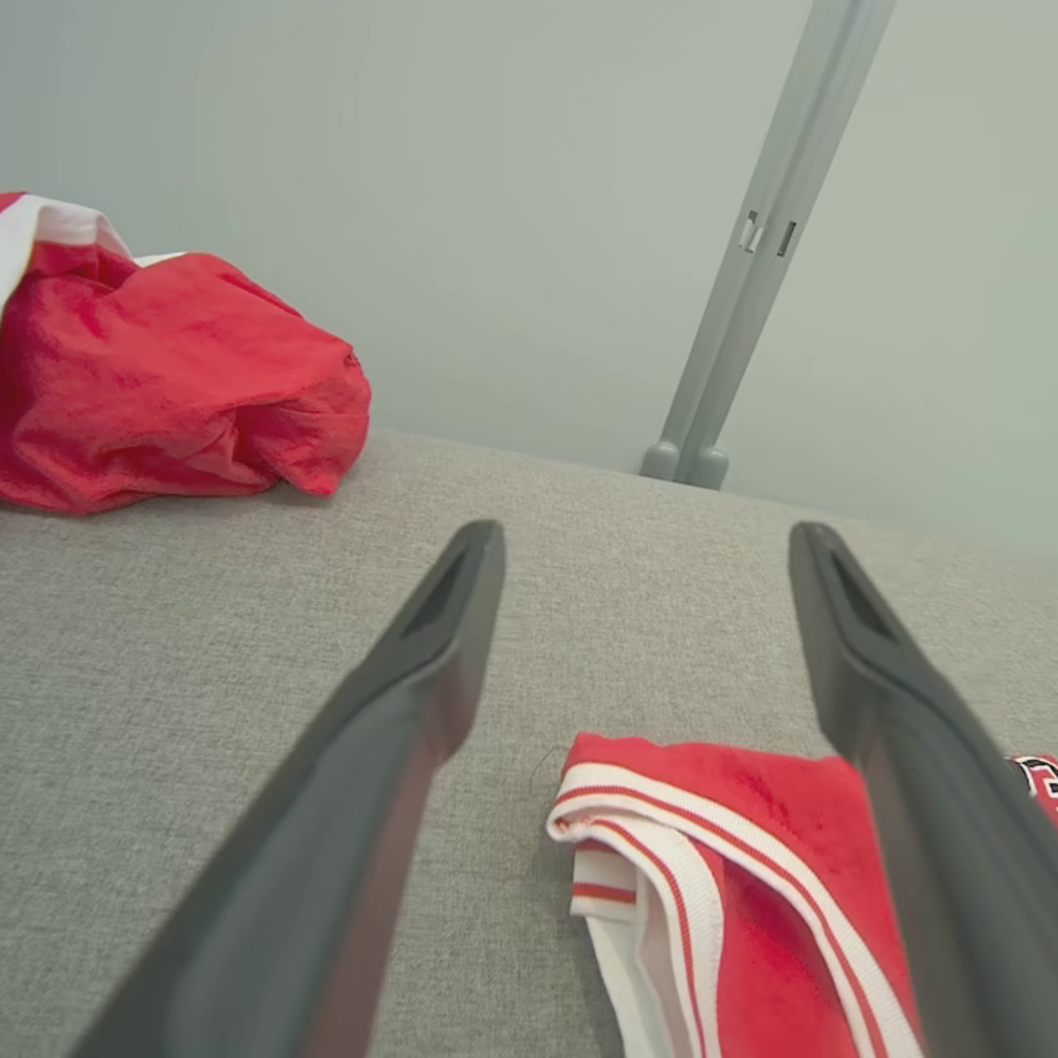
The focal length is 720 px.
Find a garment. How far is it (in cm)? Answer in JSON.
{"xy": [59, 376], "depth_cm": 26.4}
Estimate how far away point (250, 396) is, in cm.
28.7
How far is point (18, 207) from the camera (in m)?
0.266
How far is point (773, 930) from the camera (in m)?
0.194
